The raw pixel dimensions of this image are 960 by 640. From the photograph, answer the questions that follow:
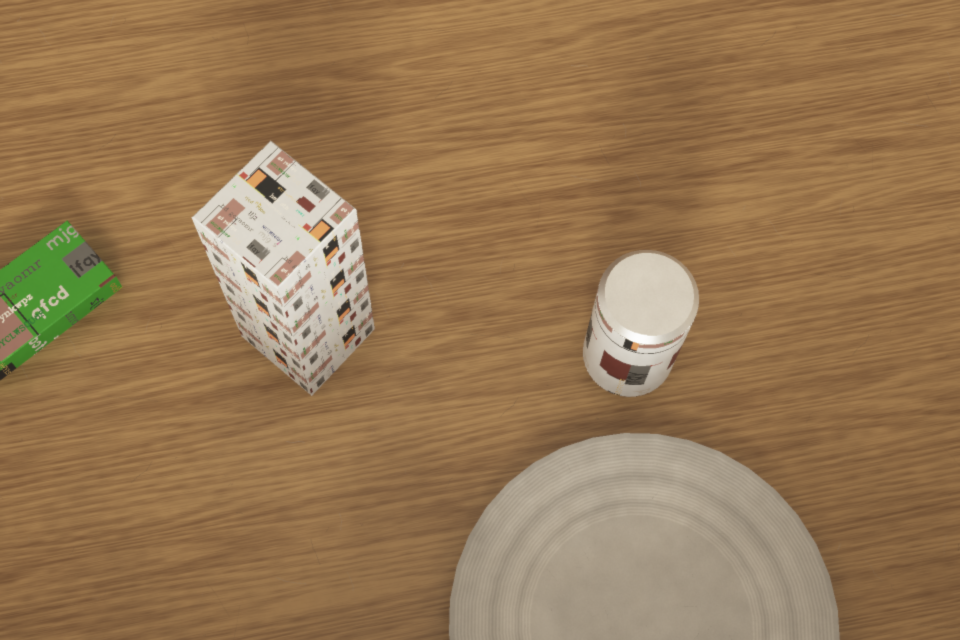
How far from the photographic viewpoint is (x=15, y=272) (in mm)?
1008

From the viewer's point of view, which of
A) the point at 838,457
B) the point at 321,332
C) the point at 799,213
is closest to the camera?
the point at 321,332

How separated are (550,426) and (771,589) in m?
0.19

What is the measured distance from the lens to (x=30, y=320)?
3.265ft

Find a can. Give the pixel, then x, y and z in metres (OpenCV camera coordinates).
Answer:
(639,322), at (0.103, 0.002, 0.897)

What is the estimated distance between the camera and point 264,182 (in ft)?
2.73

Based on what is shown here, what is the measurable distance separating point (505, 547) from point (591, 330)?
160 mm

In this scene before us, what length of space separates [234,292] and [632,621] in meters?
0.35

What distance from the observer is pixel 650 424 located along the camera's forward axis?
1000 mm

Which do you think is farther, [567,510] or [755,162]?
[755,162]

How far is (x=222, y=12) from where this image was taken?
1114 mm

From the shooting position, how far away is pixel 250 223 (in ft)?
2.70

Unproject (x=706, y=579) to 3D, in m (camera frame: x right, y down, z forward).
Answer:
(0.156, 0.178, 0.958)

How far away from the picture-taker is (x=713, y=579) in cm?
95.8

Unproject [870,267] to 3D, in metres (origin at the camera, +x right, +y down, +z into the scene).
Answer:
(0.293, -0.039, 1.046)

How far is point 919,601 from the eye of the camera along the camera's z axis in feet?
3.15

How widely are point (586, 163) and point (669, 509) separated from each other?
0.28m
